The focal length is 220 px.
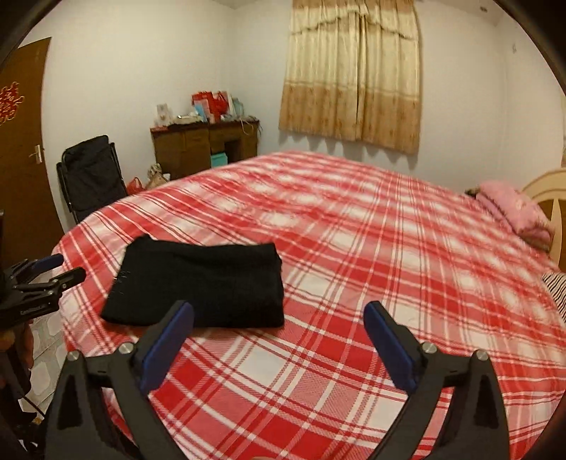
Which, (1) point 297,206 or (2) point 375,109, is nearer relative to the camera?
(1) point 297,206

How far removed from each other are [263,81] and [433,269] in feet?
9.089

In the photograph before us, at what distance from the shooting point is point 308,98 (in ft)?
6.496

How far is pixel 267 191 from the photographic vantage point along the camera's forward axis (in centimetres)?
70.3

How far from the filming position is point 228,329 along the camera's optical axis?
0.270 metres

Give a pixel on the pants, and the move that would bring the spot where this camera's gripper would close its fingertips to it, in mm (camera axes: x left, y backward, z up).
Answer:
[202, 287], offset (106, -161, -28)

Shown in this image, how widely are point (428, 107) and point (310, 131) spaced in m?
1.336

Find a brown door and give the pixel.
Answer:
[25,142]

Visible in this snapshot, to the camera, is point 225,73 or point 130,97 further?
point 225,73

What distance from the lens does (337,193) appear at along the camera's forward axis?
0.728m

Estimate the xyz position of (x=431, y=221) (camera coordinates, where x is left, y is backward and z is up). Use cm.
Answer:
(-52.0, -58.6, 6.7)

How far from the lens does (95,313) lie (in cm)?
25.9

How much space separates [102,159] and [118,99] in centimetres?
63.7

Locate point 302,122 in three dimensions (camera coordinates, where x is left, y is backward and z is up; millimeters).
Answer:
(-295, -2159, 1341)

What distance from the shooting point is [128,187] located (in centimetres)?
163.7

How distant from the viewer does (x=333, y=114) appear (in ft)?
6.345

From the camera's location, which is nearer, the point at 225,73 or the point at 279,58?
the point at 279,58

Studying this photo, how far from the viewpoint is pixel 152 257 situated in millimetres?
324

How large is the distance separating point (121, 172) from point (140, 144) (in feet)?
1.145
